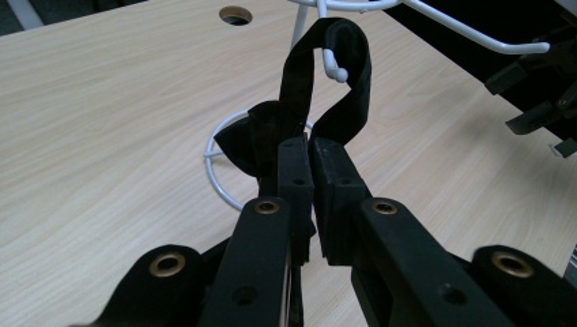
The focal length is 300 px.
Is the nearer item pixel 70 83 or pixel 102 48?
pixel 70 83

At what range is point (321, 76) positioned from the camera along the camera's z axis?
403 millimetres

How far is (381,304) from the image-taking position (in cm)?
7.0

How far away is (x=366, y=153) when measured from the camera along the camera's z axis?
0.347m

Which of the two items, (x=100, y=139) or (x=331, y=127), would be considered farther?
(x=100, y=139)

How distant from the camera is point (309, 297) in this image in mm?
250

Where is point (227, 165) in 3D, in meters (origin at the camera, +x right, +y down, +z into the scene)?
(-0.062, 0.002, 0.302)

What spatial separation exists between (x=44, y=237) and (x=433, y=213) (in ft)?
1.196

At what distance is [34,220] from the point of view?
24.1cm

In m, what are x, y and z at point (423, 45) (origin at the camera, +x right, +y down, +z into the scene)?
(0.229, -0.200, 0.498)

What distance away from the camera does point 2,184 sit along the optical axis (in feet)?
0.822

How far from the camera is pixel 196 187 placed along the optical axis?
0.284m

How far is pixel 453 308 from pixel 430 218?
29.9 cm

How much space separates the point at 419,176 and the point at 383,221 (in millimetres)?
303

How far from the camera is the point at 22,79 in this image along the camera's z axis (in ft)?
1.015

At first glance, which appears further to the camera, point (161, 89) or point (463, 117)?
point (463, 117)

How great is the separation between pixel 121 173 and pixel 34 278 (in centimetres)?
10.1
